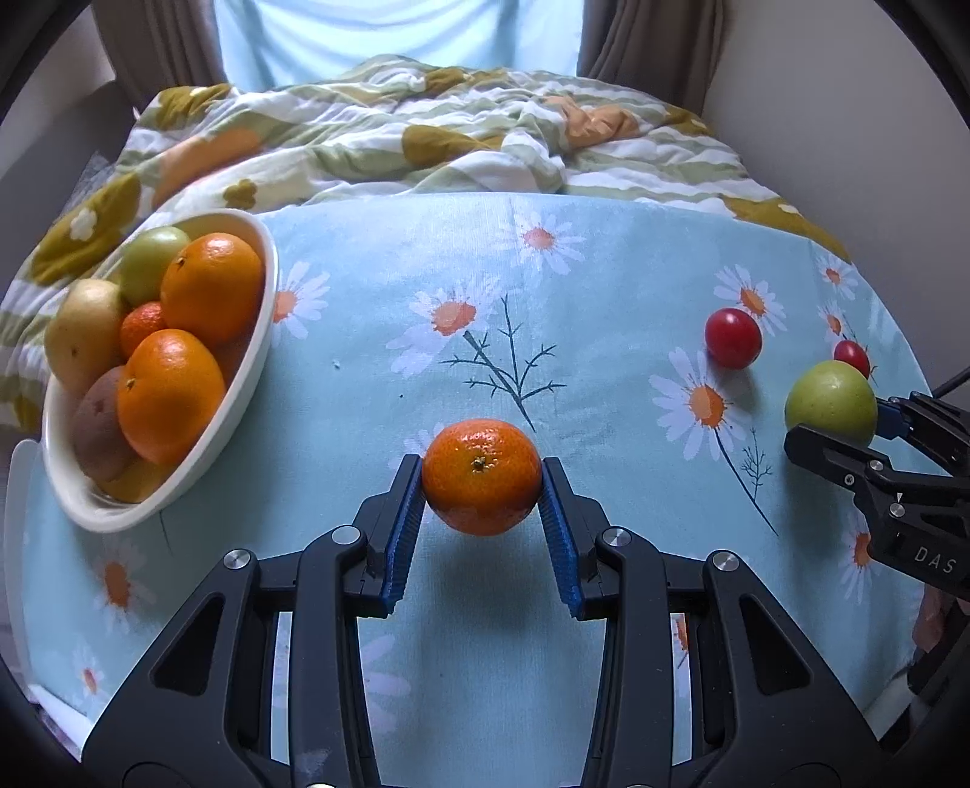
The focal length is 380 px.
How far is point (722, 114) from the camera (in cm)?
78.9
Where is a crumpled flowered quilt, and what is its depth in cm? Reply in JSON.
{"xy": [425, 128], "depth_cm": 53.4}
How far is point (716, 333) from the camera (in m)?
0.16
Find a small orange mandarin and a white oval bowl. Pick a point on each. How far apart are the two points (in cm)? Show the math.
Small orange mandarin: pixel (482, 485), depth ≈ 9.7 cm
White oval bowl: pixel (267, 303), depth ≈ 13.8 cm
Difference across the image ≈ 10.9 cm
Depth difference = 13.8 - 9.7 = 4.1 cm
Distance = sqrt(difference across the image^2 + depth difference^2) = sqrt(10.9^2 + 4.1^2) = 11.6 cm
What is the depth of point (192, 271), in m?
0.12
